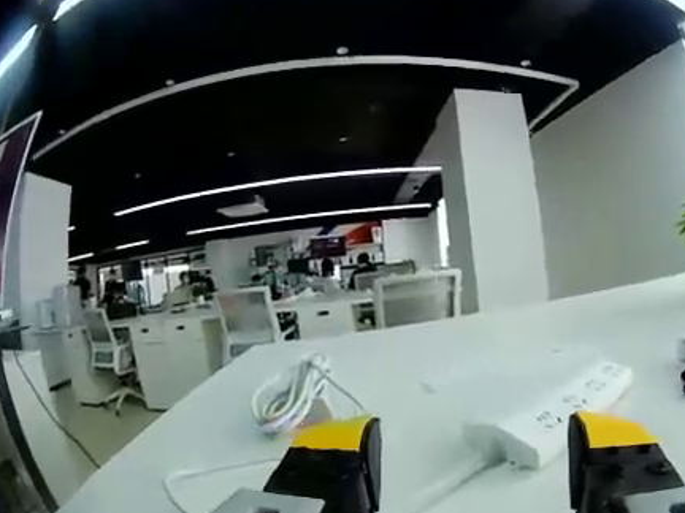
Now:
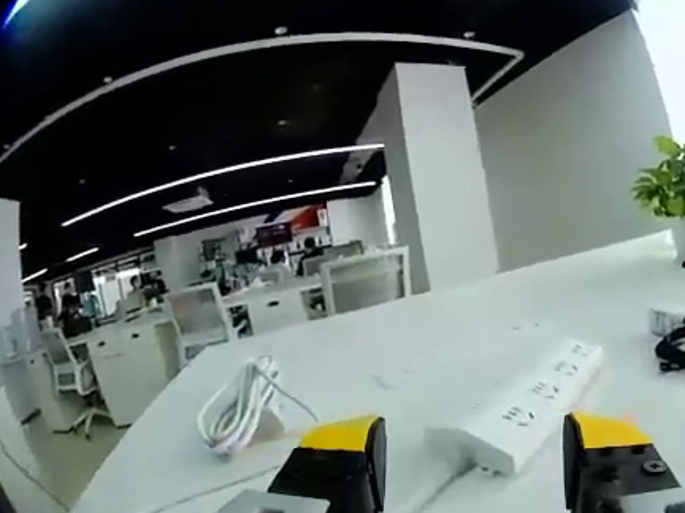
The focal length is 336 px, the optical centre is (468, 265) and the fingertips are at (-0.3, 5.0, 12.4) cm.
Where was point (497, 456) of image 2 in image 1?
[525, 451]
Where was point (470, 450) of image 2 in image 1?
[502, 445]
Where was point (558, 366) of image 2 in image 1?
[589, 382]
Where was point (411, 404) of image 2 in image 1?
[451, 405]
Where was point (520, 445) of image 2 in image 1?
[546, 444]
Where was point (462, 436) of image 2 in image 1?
[496, 432]
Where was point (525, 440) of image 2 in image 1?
[551, 440]
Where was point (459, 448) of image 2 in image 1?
[492, 443]
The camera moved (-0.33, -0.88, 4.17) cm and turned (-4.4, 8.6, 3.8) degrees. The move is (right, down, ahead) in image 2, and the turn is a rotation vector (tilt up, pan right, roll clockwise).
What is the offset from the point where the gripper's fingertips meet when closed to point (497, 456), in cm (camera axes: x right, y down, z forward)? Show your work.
Match in image 1: (525, 451)
Lens distortion: noticeable, but triangulation still works here
Corrected for the turn = (525, 451) rotated by (4.4, -8.6, -3.8) degrees = (484, 414)
Shift in y = 414 - 456 = -42 px
Pixels from centre = 414 - 265 = 149 px
Depth = (focal length * move down - pixels from centre * move ahead) / shift = (336 * (-0.88) - 149 * 4.17) / (-42) = (-295.68 - 621.33) / (-42) = -917.01 / (-42) = 21.8 cm
Right of the camera: about 2.1 cm
Down from the camera: about 14.1 cm
From the fingertips = (right, down, depth) - fingertips = (2.1, 14.1, 21.8) - (-0.3, 5.0, 12.4) = (2.4, 9.1, 9.4) cm
Between the fingers? no
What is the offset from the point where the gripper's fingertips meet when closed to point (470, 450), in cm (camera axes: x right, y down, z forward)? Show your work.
Match in image 1: (502, 445)
Lens distortion: noticeable, but triangulation still works here
Corrected for the turn = (502, 445) rotated by (4.4, -8.6, -3.8) degrees = (462, 411)
Shift in y = 411 - 450 = -39 px
Pixels from centre = 411 - 265 = 146 px
Depth = (focal length * move down - pixels from centre * move ahead) / shift = (336 * (-0.88) - 146 * 4.17) / (-39) = (-295.68 - 608.82) / (-39) = -904.5 / (-39) = 23.2 cm
Right of the camera: about 0.1 cm
Down from the camera: about 14.3 cm
From the fingertips = (right, down, depth) - fingertips = (0.1, 14.3, 23.2) - (-0.3, 5.0, 12.4) = (0.4, 9.3, 10.8) cm
Between the fingers? no
